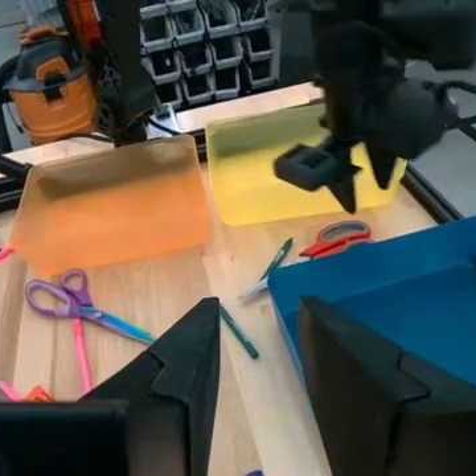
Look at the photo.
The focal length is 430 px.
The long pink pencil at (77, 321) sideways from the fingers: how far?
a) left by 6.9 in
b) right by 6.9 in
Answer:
a
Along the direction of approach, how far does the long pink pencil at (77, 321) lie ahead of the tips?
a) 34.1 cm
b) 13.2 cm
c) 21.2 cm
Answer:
a
